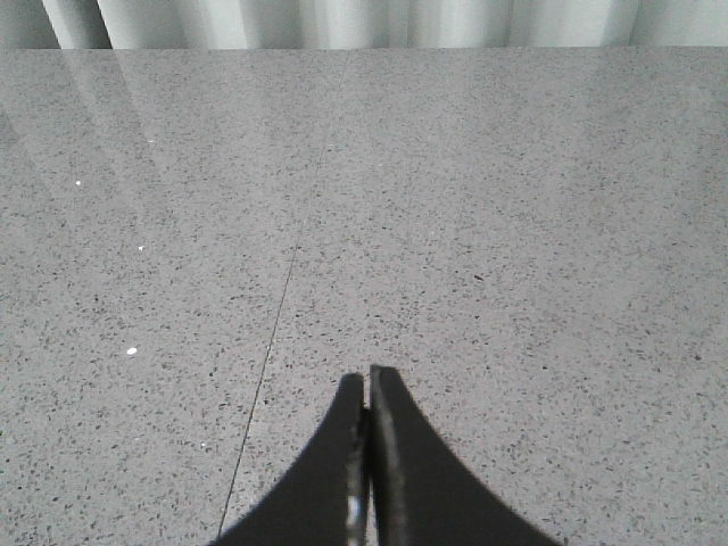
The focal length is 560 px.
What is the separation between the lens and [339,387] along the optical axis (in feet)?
0.35

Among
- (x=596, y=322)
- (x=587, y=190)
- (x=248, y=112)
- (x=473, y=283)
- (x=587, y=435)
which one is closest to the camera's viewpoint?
(x=587, y=435)

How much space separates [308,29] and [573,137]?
0.34 meters

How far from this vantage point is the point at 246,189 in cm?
43.9

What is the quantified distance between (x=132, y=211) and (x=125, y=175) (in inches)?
2.02

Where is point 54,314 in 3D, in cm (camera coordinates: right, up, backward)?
(-18.9, -3.4, -34.9)

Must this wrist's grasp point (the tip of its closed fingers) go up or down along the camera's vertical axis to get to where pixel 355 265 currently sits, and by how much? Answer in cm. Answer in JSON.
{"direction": "up", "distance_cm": 2.8}

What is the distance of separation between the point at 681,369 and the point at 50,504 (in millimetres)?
323

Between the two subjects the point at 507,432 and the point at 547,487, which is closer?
the point at 547,487

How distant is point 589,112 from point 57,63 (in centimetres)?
56.0

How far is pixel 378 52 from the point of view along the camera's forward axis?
61.7cm

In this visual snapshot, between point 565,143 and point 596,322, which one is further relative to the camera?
point 565,143

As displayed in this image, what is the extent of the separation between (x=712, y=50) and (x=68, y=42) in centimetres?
71.4

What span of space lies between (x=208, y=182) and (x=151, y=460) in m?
0.23

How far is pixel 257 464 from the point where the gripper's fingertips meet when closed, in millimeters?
177

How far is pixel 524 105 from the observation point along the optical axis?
520 mm

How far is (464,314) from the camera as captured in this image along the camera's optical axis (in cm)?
33.6

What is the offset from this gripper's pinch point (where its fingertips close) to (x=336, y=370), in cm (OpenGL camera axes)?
(-1.6, -2.9, -19.3)

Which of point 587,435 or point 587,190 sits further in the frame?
point 587,190

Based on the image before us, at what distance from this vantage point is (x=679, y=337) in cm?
31.8

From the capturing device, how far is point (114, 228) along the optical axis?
410mm

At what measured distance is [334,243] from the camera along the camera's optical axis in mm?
388

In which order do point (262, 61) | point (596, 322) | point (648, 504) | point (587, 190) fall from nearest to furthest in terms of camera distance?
point (648, 504) < point (596, 322) < point (587, 190) < point (262, 61)

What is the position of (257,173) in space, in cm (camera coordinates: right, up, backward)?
(-8.3, 7.0, -45.5)

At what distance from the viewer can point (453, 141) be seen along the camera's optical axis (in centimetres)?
47.9

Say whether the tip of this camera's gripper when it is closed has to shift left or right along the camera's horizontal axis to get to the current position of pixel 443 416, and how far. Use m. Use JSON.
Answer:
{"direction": "right", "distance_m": 0.039}

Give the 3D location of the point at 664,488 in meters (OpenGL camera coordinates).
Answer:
(0.138, -0.104, -0.256)
